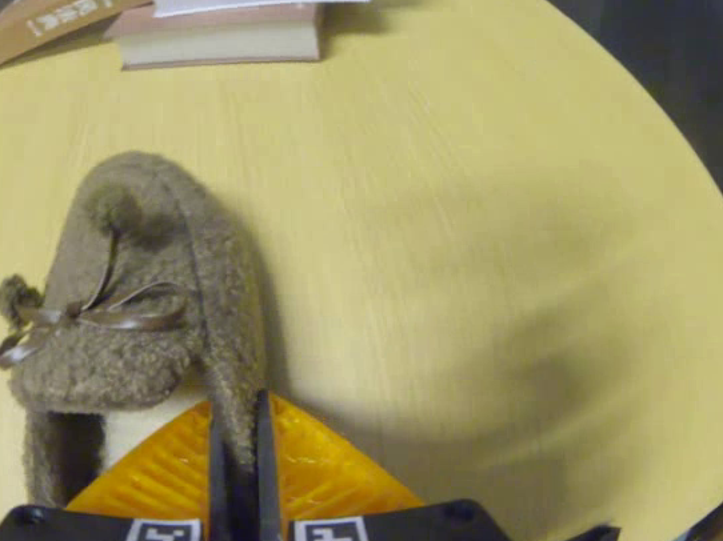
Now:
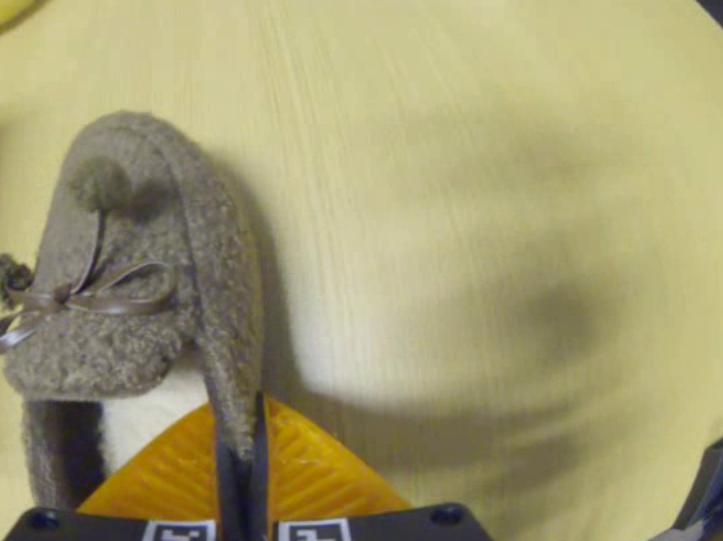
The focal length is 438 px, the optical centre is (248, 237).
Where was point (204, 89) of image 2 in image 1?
[19, 177]
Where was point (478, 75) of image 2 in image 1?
[242, 155]
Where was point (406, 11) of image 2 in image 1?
[199, 95]
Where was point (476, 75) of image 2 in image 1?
[241, 155]
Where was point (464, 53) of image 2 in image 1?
[237, 134]
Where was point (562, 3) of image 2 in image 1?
[382, 64]
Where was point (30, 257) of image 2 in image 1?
out of view
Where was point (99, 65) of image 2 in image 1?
out of view
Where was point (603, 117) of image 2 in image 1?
[385, 186]
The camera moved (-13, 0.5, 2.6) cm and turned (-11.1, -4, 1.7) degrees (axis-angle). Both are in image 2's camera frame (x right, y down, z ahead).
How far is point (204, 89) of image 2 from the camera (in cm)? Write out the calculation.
Same point in image 1: (19, 177)
Lens distortion: too large to triangulate
Estimated depth ≈ 27.5 cm
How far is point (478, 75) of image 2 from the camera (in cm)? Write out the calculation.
Same point in image 1: (242, 155)
Lens distortion: too large to triangulate
Estimated depth ≈ 22.7 cm
